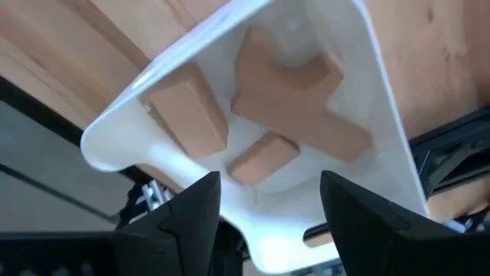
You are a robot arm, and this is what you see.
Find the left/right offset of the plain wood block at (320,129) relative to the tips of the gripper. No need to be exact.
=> right: 46 millimeters
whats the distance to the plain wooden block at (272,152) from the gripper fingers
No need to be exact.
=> 106 millimeters
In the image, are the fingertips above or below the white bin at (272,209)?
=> above
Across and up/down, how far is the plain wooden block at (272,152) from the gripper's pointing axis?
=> right: 10 millimeters, down: 30 millimeters
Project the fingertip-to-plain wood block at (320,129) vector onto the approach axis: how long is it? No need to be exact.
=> 93 millimeters
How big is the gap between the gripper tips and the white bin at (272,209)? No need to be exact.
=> 162 millimeters
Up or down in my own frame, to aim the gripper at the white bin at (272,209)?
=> down
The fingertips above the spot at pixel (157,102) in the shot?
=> no
